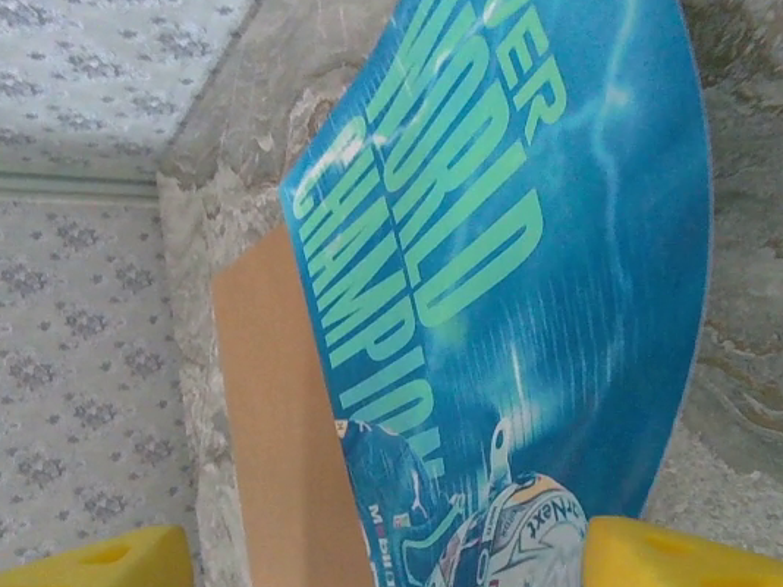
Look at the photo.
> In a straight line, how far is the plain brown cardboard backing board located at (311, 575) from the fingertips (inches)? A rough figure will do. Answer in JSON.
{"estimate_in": 16}
